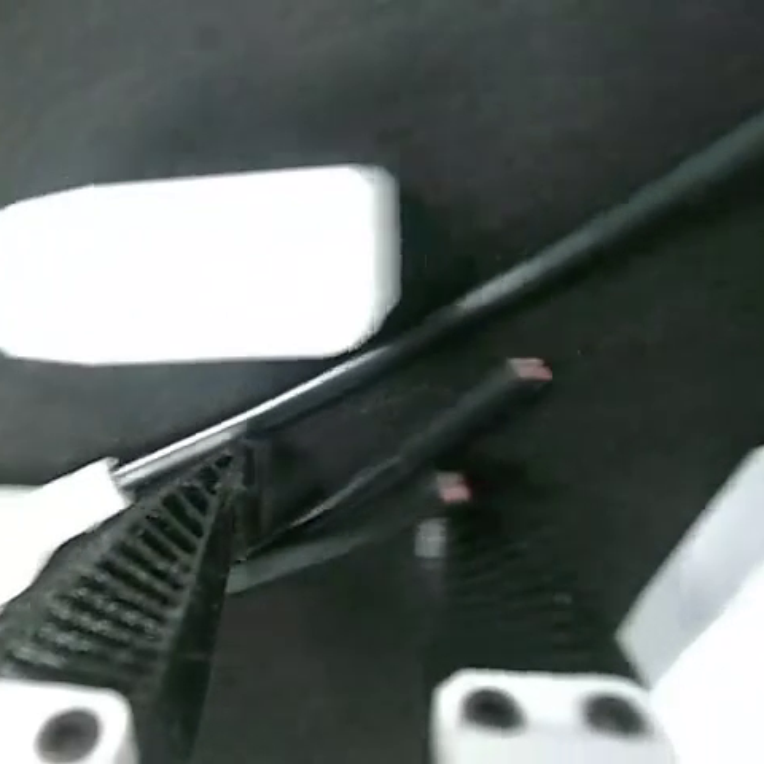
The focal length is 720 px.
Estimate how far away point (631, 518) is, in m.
0.114
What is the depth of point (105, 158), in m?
0.108
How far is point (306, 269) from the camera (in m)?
0.081
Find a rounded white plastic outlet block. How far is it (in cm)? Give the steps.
Location: (276, 263)
Edge pixels: (180, 179), (186, 360)
Span in the image = √((186 - 180)² + (360 - 179)²) = 181 px
Physical span ≈ 2.2 cm
Distance from the camera = focal length · physical span / span in the image = 720 · 2.2 / 181 = 8.8 cm
